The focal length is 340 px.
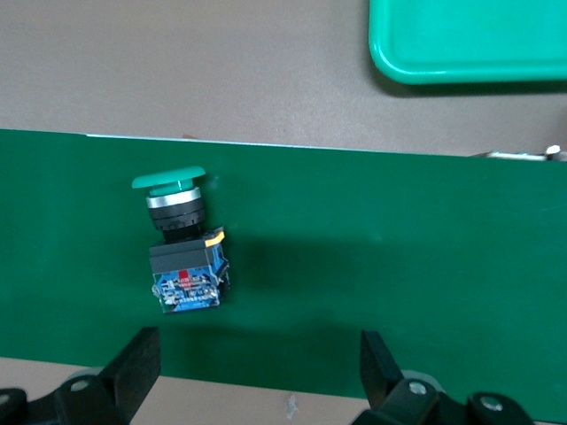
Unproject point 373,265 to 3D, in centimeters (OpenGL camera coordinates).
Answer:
(5.1, -3.0, -19.9)

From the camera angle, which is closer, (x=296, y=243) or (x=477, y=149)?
(x=296, y=243)

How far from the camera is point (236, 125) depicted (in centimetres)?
27.1

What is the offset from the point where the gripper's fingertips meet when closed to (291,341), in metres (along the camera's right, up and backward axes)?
(0.014, -0.017, -0.042)

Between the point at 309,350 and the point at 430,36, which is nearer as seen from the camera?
the point at 309,350

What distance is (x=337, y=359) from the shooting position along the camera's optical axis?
0.670 feet

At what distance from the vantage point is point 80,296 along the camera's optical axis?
214 millimetres

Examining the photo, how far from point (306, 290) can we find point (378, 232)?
0.177 ft

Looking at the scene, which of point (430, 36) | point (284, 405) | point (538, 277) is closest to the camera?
point (538, 277)

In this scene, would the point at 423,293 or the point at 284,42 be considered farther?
the point at 284,42

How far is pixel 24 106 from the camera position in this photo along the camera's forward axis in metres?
0.28

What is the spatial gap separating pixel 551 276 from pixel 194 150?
8.55 inches

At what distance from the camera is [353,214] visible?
19.7cm

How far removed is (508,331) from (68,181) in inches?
10.88

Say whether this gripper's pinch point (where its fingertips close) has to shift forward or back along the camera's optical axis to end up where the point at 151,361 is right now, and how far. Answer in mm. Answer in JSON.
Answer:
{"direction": "back", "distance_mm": 23}

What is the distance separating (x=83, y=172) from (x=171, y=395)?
205 millimetres

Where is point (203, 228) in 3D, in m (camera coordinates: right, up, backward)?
(-0.048, -0.009, -0.202)

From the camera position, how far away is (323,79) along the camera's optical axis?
262 mm

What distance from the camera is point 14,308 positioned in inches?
8.56

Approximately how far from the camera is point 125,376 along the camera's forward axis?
0.12 m

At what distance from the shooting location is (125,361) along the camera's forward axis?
0.394 ft

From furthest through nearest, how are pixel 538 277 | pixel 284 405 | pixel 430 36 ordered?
pixel 284 405 > pixel 430 36 > pixel 538 277

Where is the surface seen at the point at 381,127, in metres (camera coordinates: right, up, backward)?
(0.073, 0.066, -0.262)

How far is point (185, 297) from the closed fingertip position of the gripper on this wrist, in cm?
5.2

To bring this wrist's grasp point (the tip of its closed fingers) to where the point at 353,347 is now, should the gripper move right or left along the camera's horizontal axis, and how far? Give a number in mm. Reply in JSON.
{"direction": "right", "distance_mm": 51}

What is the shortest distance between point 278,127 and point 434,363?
0.19 meters

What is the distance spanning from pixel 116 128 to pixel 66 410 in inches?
9.30
